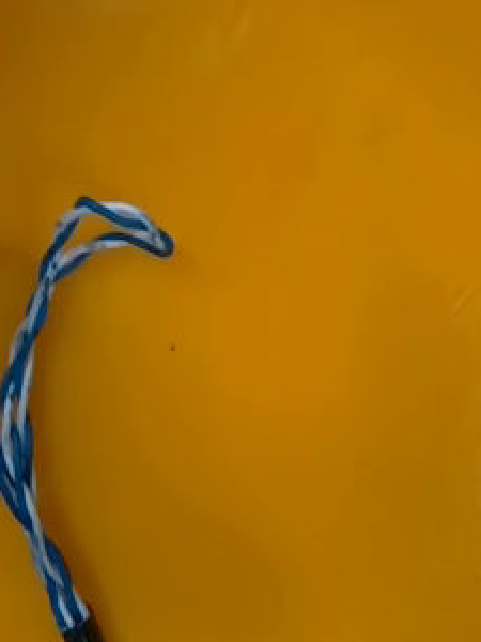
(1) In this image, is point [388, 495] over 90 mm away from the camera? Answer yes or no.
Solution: Yes.
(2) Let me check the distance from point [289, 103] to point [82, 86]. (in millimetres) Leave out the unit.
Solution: 28
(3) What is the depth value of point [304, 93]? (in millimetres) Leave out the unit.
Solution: 115
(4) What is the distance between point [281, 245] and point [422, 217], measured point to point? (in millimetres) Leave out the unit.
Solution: 20
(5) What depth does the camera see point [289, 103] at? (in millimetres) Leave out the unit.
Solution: 116
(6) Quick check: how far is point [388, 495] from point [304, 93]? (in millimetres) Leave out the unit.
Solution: 59
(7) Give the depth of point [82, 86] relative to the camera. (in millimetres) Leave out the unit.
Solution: 115
